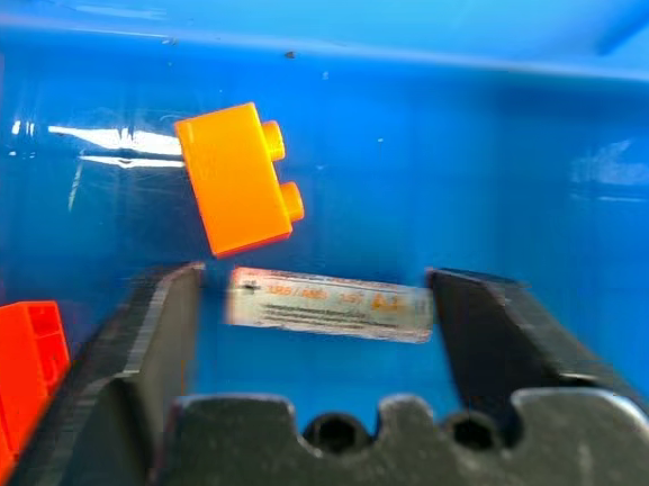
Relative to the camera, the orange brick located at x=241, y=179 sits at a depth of 9.7 centimetres.
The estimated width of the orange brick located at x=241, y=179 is 1.8 centimetres.
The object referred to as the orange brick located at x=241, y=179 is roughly 3.1 centimetres long.
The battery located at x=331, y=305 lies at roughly 10.3 centimetres from the camera.
